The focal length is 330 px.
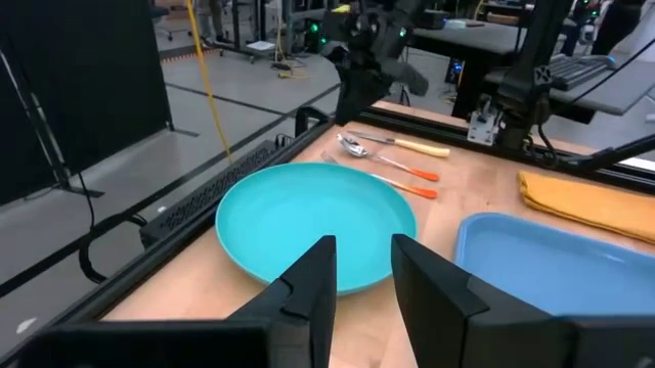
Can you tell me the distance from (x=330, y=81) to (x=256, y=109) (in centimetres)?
133.1

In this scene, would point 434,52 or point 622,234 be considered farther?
point 434,52

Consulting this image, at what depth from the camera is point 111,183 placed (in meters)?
2.06

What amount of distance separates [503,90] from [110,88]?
2.40 metres

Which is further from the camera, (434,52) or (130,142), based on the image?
(130,142)

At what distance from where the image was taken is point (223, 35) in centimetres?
510.2

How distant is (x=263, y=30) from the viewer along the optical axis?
16.702ft

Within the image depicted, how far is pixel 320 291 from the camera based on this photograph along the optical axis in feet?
0.23

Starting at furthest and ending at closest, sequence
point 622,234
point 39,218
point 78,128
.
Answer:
point 78,128 → point 39,218 → point 622,234

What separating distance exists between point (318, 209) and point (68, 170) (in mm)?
2199

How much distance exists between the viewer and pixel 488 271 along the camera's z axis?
409mm

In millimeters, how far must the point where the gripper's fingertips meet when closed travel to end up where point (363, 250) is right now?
318

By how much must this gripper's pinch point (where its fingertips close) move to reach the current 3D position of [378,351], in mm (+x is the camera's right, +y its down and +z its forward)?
(35, 137, 205)

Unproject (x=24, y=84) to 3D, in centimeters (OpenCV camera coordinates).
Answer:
(-158.3, -53.4, 169.7)

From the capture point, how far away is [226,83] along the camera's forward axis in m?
3.86

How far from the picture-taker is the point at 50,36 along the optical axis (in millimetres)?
1775

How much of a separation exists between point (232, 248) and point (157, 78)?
264.9 cm

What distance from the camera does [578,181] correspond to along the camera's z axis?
0.62m

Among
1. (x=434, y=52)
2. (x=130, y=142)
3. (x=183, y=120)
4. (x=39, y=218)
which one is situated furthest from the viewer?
(x=183, y=120)

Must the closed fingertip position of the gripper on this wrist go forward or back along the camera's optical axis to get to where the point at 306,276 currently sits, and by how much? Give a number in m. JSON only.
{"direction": "back", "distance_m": 0.033}

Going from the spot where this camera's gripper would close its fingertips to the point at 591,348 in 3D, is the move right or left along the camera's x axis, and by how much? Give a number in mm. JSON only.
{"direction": "right", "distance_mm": 18}

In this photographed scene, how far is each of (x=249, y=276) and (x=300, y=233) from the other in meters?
0.09

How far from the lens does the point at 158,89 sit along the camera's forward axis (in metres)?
2.57

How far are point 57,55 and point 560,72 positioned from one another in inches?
94.23

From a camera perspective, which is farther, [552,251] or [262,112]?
[262,112]

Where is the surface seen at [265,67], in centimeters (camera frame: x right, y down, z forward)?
(-87.8, -162.3, 448.2)

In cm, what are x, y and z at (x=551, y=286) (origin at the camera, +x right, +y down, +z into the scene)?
(26.6, 11.9, 39.5)
